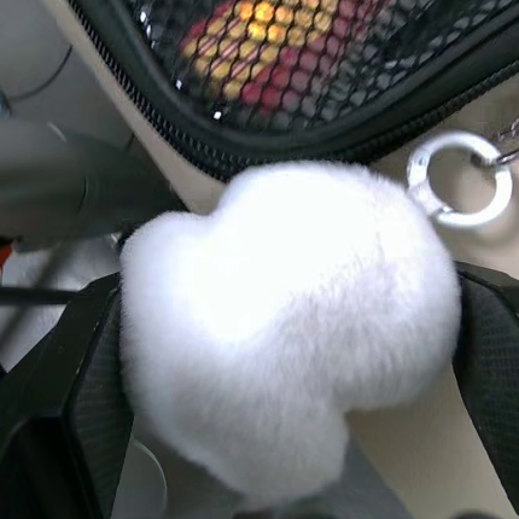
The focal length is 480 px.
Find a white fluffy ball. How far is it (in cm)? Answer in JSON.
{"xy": [287, 324], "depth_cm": 7.1}
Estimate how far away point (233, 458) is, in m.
0.07
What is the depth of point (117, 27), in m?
0.11
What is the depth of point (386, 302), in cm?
7.5
